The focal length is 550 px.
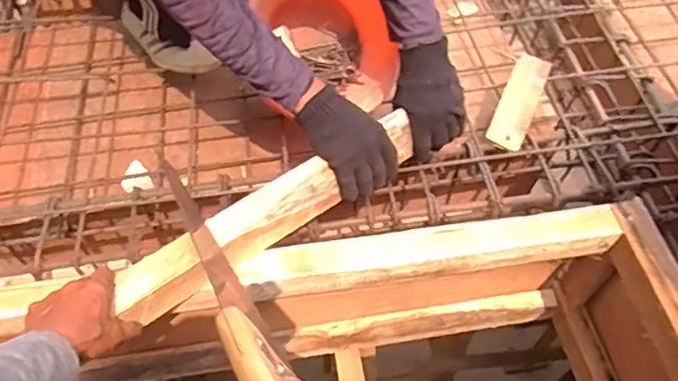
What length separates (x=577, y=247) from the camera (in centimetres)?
75.4

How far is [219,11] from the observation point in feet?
2.222

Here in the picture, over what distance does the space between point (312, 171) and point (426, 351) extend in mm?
1842

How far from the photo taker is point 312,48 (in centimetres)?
97.9

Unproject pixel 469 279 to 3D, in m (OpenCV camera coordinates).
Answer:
(0.220, 0.149, 0.933)

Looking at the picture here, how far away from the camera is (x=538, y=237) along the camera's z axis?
74.2cm

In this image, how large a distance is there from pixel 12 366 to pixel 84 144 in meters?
0.628

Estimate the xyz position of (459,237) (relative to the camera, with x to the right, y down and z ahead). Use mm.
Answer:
(162, 63, 743)

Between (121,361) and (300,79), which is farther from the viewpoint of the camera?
(121,361)

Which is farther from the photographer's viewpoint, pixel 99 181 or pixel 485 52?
pixel 485 52

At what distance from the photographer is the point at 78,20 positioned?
1.201m

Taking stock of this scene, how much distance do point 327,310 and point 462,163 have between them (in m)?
0.328

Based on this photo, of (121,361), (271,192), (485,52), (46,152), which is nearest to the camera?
(271,192)

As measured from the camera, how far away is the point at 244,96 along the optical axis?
1.021 meters

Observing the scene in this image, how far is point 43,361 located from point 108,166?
0.571 m

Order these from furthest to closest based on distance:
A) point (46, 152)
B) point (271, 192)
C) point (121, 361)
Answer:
1. point (46, 152)
2. point (121, 361)
3. point (271, 192)

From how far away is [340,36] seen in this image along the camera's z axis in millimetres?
998

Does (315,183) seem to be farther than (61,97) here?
No

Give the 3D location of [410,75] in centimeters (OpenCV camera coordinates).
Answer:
(10.0, -16.0, 77.0)

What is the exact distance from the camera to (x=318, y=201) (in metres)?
0.734

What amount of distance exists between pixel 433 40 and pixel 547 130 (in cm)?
32.3

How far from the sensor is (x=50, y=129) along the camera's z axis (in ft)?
3.280

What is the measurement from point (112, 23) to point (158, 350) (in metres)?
0.667
